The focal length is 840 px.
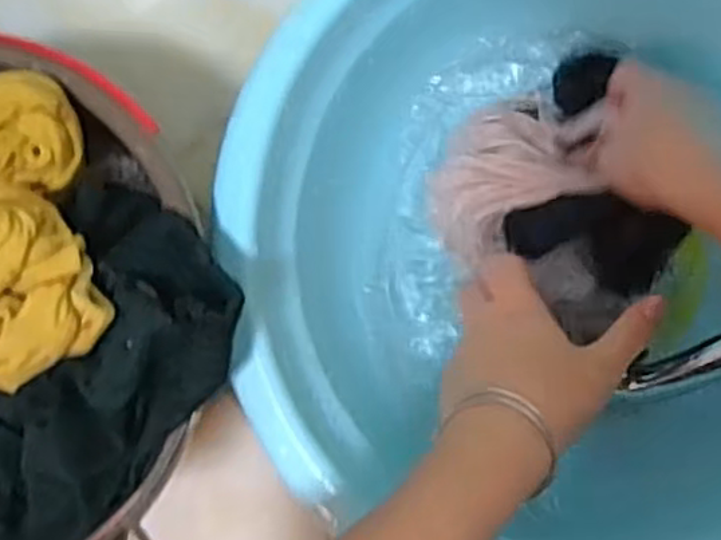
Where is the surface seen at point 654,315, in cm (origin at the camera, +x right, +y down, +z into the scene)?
(15.8, 2.5, 43.8)

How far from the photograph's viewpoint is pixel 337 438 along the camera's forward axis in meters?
0.45

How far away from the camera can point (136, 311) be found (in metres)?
0.39

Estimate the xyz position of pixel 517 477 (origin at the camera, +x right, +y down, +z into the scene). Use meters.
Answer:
(0.074, 0.094, 0.390)

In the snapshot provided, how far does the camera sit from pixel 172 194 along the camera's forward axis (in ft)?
1.39

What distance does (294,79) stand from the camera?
43.8 cm

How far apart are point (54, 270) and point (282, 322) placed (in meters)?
0.11

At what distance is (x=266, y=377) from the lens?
43.8cm

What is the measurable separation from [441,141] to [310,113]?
0.407 ft

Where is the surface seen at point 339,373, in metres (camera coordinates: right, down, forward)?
(-0.008, 0.056, 0.485)

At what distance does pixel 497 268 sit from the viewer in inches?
18.76

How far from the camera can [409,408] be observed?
0.52 metres

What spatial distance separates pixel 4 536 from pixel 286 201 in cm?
19.5

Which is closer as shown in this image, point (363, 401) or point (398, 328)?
point (363, 401)

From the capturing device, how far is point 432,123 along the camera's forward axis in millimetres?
552

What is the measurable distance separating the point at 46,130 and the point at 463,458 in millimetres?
240

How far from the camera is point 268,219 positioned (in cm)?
45.1

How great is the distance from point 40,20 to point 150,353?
1.120 feet

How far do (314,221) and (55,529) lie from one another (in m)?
0.19
